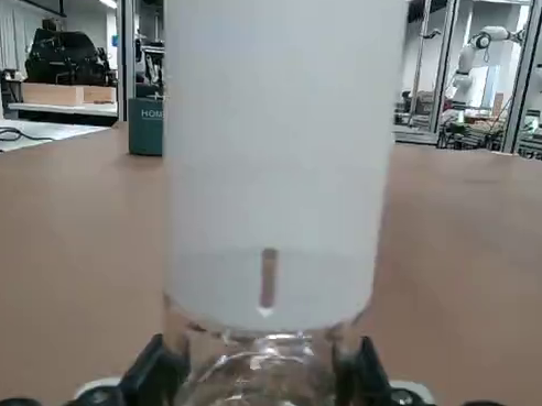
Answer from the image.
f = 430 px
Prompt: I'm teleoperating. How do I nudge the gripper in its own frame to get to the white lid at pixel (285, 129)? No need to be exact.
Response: Right 0.01 m, up 0.08 m, back 0.04 m

